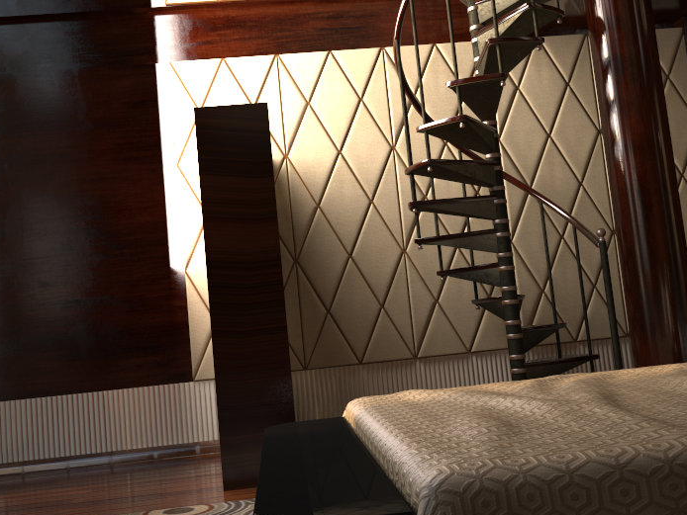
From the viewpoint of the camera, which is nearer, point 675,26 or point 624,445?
point 624,445

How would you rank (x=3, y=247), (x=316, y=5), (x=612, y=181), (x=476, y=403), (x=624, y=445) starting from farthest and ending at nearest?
(x=316, y=5) > (x=3, y=247) > (x=612, y=181) > (x=476, y=403) > (x=624, y=445)

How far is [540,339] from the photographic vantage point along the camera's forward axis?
444 cm

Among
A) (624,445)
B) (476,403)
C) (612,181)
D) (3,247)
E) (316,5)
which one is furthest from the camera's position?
(316,5)

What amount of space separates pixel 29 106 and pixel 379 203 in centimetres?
200

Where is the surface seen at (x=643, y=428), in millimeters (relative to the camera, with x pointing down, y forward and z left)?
(282, 1457, -496)

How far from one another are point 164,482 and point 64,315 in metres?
1.31

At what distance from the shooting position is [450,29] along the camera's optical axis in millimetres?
4039

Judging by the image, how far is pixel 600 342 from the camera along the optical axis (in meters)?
4.92

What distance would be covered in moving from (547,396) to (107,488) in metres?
2.42

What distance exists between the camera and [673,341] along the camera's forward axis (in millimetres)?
3970

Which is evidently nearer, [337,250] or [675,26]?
[337,250]

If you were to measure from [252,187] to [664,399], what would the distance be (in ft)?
7.00

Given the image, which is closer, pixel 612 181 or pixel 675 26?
pixel 612 181

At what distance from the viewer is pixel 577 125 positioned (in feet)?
16.4

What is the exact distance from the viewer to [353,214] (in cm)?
486

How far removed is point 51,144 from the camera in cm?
480

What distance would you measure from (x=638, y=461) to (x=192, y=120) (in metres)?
3.91

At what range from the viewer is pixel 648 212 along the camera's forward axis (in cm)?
402

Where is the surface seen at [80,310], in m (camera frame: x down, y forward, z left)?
(0.28, 4.74, 1.41)

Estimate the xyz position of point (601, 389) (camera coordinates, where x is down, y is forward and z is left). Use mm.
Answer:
(314, 2095, -612)

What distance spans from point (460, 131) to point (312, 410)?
1.72 meters

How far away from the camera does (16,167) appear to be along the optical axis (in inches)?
188
